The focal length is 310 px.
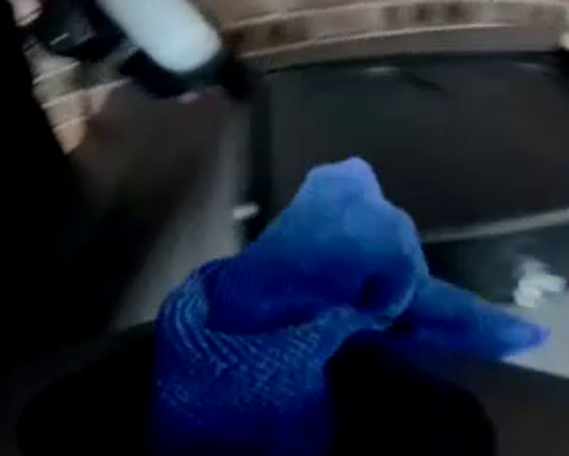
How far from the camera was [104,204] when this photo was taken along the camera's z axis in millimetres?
236

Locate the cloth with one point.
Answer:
[271,349]

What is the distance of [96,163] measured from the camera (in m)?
0.276

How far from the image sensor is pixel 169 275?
19.0 cm

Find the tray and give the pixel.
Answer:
(474, 145)

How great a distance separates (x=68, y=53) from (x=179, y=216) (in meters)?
0.143

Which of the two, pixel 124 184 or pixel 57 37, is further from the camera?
pixel 124 184

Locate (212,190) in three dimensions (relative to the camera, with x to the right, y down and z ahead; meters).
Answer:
(-0.056, -0.029, 0.232)

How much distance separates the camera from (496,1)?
1.524ft

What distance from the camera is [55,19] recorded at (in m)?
0.138

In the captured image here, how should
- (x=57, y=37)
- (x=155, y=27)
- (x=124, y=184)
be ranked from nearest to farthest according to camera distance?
(x=155, y=27)
(x=57, y=37)
(x=124, y=184)

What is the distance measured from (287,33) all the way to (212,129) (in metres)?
0.334

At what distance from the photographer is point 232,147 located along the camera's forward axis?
263 mm

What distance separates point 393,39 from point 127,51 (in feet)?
1.298

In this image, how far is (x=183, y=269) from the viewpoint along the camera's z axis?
19.1 cm

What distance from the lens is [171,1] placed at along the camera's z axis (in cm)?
11.2

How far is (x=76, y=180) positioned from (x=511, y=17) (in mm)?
844

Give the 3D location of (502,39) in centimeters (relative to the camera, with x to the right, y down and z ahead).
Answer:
(35.4, -27.6, 37.5)
